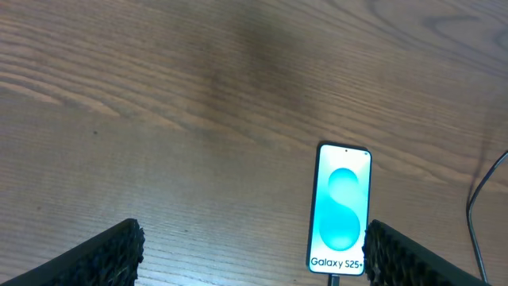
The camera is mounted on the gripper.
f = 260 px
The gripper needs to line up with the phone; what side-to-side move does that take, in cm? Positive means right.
+10.8
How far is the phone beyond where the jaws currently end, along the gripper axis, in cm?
19.2
